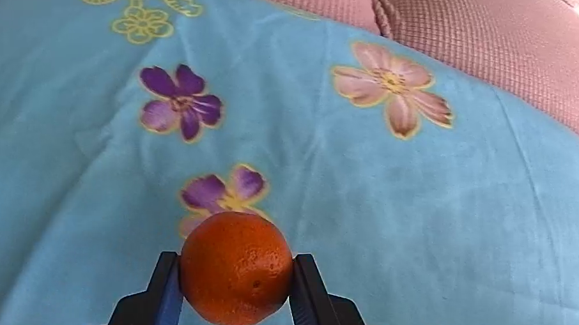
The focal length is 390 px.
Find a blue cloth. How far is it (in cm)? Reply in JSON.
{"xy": [20, 187], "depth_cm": 15.3}
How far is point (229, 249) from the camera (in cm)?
10.5
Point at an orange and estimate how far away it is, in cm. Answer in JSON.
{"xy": [237, 258], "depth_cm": 10.4}
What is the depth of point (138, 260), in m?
0.148
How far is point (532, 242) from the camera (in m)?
0.183
